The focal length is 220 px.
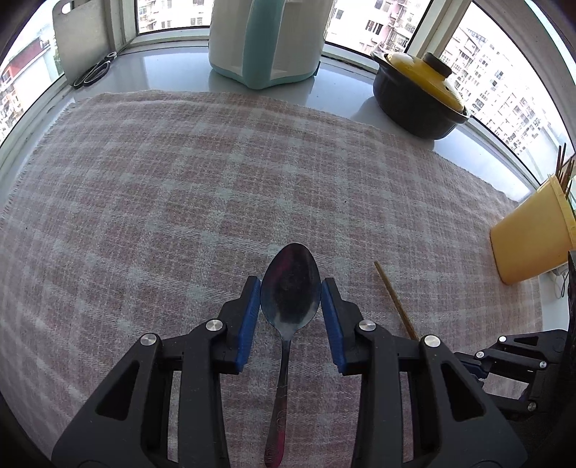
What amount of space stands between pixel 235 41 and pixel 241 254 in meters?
0.241

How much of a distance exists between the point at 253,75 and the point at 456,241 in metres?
0.291

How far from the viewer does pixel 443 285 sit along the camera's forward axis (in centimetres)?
17.1

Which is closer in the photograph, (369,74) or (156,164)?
(156,164)

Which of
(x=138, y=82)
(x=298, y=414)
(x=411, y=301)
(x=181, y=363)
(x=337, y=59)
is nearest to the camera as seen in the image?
(x=181, y=363)

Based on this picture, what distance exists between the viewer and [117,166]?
0.522 ft

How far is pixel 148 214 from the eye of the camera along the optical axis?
0.148m

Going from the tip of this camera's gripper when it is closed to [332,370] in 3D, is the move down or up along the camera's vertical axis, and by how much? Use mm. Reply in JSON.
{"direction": "down", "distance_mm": 62}

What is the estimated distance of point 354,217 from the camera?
0.598 feet

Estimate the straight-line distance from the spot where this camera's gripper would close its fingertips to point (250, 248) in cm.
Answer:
4.1

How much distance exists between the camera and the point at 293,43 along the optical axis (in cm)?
19.3

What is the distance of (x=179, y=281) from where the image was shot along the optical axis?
13.4cm

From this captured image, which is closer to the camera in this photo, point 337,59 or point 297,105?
point 297,105

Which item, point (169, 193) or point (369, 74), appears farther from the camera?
point (369, 74)

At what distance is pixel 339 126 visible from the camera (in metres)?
0.235

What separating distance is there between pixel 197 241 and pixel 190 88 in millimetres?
220

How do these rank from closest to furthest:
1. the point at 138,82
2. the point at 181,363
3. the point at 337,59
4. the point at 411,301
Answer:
the point at 181,363, the point at 411,301, the point at 138,82, the point at 337,59

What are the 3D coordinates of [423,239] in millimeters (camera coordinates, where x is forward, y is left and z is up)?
(189, -132, -11)

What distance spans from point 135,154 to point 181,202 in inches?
3.31

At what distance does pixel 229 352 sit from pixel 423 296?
0.555 ft

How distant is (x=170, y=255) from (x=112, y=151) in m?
0.142

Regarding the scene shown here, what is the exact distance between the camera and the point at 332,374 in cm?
12.5

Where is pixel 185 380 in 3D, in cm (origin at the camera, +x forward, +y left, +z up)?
(4.9, 3.1, -4.6)

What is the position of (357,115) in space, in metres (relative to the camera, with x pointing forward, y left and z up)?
(0.261, -0.092, 0.150)

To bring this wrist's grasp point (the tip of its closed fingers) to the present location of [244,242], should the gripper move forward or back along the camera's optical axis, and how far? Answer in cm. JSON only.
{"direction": "forward", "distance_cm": 2.4}

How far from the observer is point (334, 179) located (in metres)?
0.197

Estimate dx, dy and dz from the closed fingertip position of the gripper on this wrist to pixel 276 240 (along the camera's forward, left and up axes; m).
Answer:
(0.030, 0.009, 0.026)
